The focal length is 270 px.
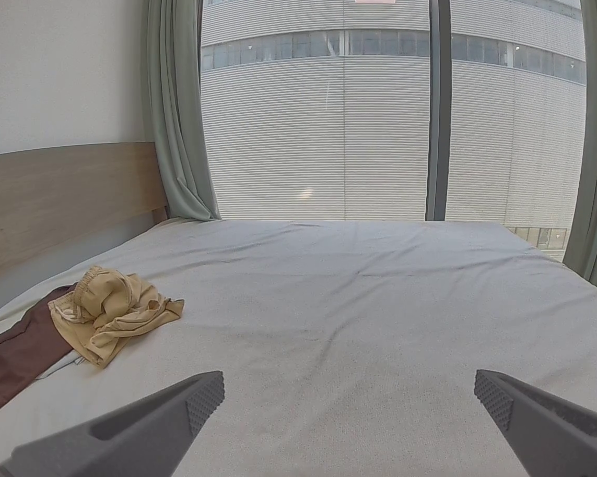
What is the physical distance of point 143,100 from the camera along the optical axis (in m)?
1.42

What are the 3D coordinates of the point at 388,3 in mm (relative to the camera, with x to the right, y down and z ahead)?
(446, -1330, 1164)

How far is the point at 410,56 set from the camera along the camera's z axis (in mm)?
1239

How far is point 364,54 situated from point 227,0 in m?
0.92

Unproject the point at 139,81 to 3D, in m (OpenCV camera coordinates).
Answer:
(-0.981, -0.914, 1.393)

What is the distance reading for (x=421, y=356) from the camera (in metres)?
0.44

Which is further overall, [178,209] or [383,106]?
[178,209]

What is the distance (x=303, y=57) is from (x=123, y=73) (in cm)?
102.0

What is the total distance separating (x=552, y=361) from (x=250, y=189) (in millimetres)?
1586

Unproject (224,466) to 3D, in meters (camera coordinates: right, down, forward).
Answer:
(-0.109, 0.296, 0.291)

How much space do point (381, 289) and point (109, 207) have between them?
1.31m

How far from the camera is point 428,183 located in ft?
4.62

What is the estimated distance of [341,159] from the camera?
4.899ft

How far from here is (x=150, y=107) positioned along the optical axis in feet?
4.62

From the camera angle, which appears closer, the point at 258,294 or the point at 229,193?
the point at 258,294

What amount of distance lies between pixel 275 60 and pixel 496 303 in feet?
5.20

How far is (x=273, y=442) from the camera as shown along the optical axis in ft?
1.06

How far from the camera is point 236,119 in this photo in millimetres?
1524

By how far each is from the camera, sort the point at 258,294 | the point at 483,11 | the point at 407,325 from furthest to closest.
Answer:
the point at 483,11 > the point at 258,294 > the point at 407,325

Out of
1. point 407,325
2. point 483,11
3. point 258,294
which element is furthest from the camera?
point 483,11

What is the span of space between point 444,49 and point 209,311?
1.53m

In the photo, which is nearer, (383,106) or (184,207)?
(383,106)

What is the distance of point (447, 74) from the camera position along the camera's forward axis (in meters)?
1.10
